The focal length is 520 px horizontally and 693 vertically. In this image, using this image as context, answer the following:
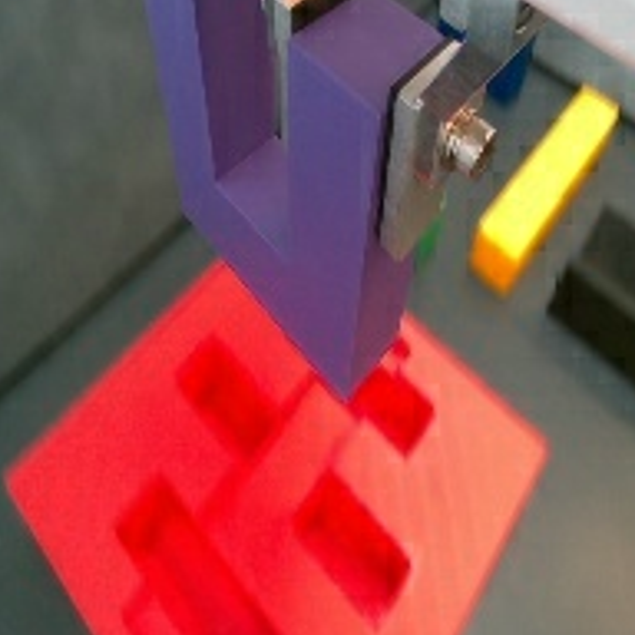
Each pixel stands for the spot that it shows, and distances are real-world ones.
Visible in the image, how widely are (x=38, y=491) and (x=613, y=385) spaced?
40.4 centimetres

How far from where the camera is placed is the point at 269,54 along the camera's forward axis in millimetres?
177

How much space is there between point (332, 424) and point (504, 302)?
188 mm

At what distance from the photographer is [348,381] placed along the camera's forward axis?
0.178 metres

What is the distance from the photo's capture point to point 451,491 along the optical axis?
0.305 metres

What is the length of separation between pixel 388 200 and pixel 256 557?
21.4cm

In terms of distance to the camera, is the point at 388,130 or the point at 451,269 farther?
the point at 451,269

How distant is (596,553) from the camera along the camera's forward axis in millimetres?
344

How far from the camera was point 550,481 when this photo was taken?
36.5 cm

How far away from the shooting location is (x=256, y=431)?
365mm

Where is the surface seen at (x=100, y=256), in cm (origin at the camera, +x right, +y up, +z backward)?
(-17.5, 3.7, -41.8)

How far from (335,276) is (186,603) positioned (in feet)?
0.755

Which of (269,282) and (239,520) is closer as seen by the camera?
(269,282)

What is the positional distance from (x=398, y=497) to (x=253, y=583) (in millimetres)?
89

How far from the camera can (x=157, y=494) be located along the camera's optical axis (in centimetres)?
31.6

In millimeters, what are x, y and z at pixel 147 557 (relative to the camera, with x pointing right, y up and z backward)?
(-106, -111, -327)

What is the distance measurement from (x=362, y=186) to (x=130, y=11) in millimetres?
374

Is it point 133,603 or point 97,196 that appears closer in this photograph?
point 133,603

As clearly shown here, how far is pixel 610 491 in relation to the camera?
36.3 centimetres

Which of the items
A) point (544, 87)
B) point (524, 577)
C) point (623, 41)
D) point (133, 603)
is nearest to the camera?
point (623, 41)

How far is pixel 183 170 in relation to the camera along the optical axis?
20.6 cm

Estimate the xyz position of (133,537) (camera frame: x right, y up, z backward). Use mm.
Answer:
(-110, -99, -317)

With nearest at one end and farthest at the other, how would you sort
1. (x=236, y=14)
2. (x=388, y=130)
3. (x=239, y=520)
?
(x=388, y=130)
(x=236, y=14)
(x=239, y=520)
